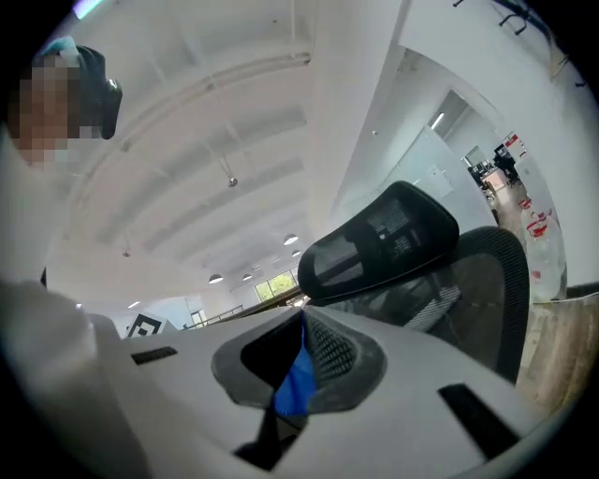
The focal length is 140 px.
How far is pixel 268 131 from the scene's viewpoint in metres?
2.299

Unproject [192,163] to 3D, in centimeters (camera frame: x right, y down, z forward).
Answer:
(-208.3, -140.8, 206.3)

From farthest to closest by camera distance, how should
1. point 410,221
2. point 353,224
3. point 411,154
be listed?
point 411,154, point 353,224, point 410,221

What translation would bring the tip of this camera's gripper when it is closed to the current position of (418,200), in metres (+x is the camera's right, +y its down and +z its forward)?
(0.172, -0.108, 0.061)

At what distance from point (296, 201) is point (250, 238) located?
234.7 cm

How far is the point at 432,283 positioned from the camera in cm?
18.6

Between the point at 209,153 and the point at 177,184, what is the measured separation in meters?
0.952

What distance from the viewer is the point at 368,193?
420.1cm

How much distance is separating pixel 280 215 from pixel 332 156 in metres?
3.354

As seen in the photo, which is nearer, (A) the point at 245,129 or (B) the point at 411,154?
(A) the point at 245,129

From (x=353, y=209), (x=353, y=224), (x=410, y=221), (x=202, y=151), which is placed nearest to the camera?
(x=410, y=221)

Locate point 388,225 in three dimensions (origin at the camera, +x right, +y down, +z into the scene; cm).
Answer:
(15.4, -2.3, 23.5)

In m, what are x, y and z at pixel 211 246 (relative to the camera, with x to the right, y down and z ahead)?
(-3.341, 0.292, 4.632)

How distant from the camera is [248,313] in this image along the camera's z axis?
1056mm

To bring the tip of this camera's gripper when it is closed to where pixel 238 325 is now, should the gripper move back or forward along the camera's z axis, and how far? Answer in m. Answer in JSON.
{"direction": "back", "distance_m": 0.036}

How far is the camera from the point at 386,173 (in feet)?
11.471

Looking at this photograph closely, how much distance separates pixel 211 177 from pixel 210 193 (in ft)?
1.618

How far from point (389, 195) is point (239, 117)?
9.110ft

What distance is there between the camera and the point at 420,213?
17.3 centimetres

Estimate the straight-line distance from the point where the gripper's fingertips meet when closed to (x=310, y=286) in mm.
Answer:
267

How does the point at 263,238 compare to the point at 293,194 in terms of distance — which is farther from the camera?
the point at 263,238

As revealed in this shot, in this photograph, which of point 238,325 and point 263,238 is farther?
point 263,238

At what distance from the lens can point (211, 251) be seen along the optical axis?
4829mm

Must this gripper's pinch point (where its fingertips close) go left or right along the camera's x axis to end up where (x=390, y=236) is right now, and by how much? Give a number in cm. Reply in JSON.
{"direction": "right", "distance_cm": 16.4}

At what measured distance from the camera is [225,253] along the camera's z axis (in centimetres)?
534.8

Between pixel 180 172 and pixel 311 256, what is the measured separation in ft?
10.459

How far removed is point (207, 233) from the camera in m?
4.017
